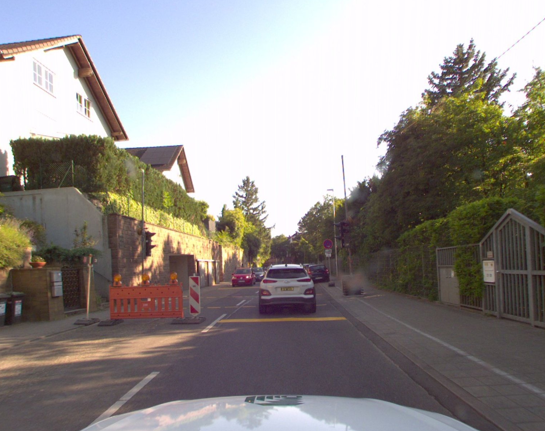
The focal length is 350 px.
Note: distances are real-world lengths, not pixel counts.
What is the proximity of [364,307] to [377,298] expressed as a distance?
2.58 metres

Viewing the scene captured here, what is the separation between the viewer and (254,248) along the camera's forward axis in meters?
53.7

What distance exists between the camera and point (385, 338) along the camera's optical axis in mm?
6463

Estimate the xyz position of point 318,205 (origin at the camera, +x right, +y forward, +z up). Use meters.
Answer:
(7.48, 58.28, 1.49)

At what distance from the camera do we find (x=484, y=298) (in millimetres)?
8316

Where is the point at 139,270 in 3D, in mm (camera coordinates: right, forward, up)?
(-6384, 16554, -2603)

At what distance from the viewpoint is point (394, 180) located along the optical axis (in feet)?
53.6

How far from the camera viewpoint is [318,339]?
6.84 m

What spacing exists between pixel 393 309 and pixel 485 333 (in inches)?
154

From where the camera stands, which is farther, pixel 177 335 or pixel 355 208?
pixel 355 208

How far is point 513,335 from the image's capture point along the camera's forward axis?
19.9 feet

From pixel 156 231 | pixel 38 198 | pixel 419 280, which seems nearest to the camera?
pixel 419 280

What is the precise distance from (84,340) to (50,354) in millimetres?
1246

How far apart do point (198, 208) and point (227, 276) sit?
28.3 ft

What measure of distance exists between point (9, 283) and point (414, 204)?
15103 mm

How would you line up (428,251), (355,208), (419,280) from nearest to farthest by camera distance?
(428,251) → (419,280) → (355,208)

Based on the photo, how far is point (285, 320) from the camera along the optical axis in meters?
9.42

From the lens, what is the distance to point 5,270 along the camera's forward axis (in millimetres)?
10137

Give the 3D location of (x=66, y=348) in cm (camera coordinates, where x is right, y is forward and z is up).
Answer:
(-403, 653, -257)

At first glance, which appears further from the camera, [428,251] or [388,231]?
[388,231]

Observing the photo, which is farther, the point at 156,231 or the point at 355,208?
the point at 355,208

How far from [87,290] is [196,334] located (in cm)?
683

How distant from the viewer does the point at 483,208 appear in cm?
834
